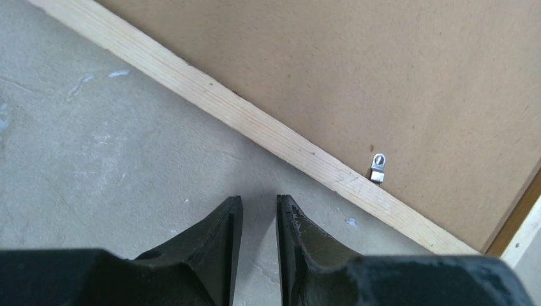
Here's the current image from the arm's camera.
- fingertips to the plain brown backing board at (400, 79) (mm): 103
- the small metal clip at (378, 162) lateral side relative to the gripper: right
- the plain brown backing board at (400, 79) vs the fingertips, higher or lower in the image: higher
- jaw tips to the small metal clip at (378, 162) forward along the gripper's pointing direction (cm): 2
